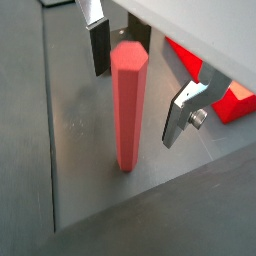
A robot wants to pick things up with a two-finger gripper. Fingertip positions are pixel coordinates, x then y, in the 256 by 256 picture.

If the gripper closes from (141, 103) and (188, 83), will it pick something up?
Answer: No

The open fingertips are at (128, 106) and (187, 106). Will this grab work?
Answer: No

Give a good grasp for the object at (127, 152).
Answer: [[101, 88], [156, 89]]

